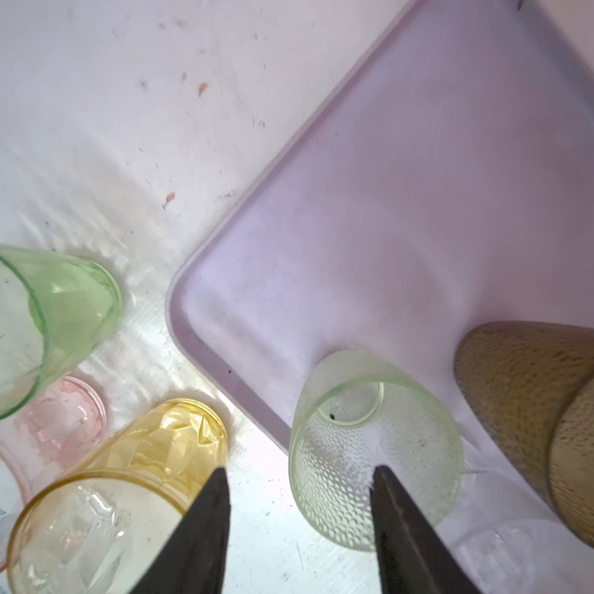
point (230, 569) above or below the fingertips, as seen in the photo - Below
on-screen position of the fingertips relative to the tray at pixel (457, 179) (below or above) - Below
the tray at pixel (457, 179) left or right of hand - Right
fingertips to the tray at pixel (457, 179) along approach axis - 14.5cm
